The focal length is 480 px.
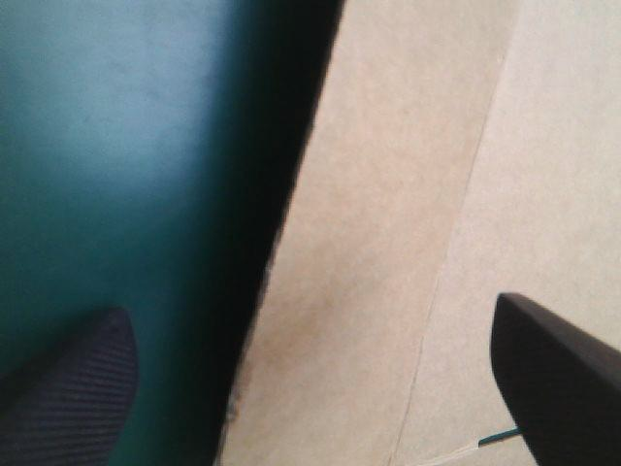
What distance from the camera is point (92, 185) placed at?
11.9 cm

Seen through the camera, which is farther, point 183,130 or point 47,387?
point 183,130

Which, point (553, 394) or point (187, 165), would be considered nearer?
point (553, 394)

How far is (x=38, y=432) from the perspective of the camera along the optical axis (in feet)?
0.26

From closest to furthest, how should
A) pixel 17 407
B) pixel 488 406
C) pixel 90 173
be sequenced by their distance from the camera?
1. pixel 17 407
2. pixel 90 173
3. pixel 488 406

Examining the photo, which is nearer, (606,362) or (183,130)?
(606,362)

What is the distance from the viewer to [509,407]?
11.2 cm

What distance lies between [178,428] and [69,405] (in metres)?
0.07

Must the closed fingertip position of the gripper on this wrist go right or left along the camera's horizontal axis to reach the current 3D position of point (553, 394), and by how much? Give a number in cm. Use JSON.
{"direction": "right", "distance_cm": 4.6}

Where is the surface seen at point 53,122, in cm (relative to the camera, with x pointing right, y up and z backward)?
(-5.8, 2.0, -11.1)

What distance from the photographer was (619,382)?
77 millimetres

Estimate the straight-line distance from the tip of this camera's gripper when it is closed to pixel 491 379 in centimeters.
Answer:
16.5

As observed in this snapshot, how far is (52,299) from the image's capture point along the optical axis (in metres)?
0.12

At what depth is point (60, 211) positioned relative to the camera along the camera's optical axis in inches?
4.58

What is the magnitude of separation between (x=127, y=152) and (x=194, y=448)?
98 millimetres

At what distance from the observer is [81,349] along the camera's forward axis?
0.10m

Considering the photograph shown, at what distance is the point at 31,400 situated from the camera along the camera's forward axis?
0.259ft

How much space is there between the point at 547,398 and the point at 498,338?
0.070 ft

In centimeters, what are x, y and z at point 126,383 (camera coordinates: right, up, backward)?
(-4.2, -4.1, -11.4)

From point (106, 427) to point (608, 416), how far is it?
3.79 inches

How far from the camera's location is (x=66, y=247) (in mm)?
119

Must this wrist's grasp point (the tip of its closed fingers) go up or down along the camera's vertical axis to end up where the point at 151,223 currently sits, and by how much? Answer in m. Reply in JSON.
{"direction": "up", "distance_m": 0.028}

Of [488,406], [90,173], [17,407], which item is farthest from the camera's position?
[488,406]

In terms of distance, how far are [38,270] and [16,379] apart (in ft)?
0.12

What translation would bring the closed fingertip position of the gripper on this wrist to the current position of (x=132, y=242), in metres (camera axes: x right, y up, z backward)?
(-0.048, 0.023, -0.007)

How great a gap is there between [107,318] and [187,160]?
0.150 ft

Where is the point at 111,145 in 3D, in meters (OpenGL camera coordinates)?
(-0.048, 0.016, -0.119)
